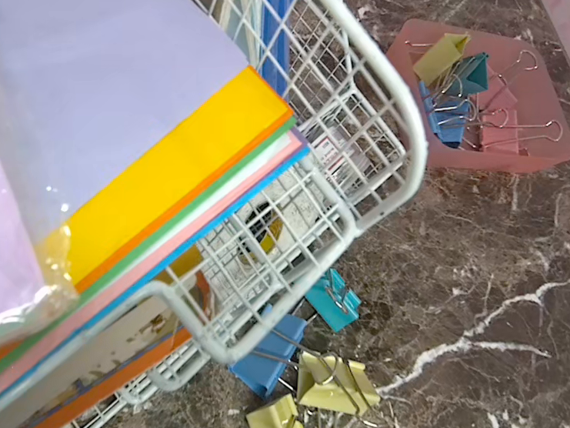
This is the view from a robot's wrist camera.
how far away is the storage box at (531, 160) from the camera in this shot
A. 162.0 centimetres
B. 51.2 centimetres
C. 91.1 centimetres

B.

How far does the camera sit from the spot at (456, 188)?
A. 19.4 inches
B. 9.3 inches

A.

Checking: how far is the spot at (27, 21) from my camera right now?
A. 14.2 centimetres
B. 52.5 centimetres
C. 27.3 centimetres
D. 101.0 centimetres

A.

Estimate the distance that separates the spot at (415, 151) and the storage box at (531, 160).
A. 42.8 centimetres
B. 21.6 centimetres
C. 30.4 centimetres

A.

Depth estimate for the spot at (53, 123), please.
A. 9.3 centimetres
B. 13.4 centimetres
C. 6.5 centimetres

B.

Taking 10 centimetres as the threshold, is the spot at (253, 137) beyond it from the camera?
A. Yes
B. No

A.

